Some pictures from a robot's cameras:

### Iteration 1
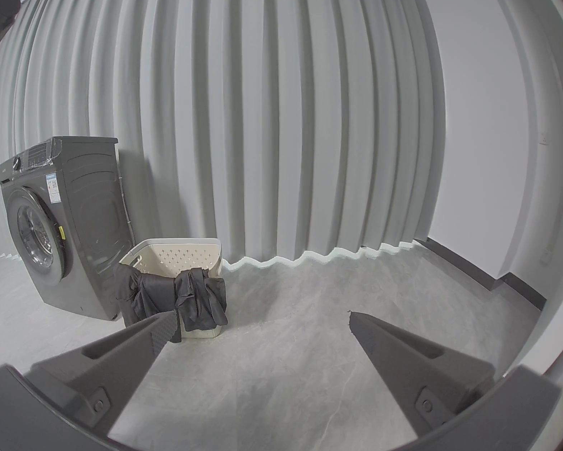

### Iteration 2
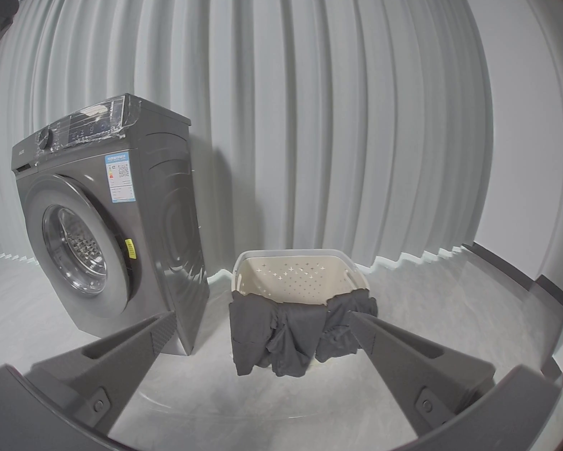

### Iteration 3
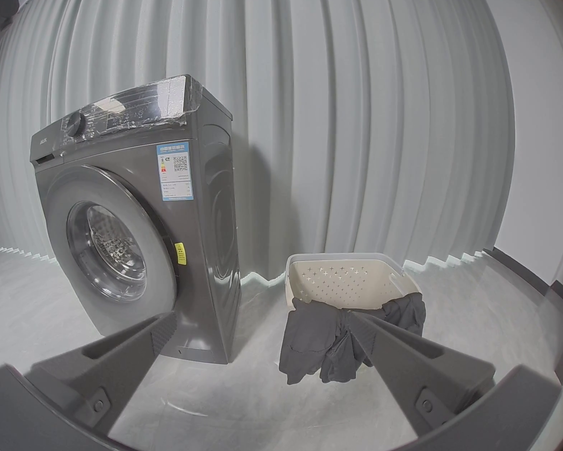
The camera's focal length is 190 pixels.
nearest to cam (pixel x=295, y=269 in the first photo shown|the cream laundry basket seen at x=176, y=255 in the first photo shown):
the cream laundry basket seen at x=176, y=255 in the first photo shown
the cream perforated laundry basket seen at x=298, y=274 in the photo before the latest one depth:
707 millimetres
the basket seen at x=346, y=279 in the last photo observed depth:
682 millimetres
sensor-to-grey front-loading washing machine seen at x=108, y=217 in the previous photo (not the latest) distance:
334 millimetres
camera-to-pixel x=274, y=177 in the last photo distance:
831 millimetres
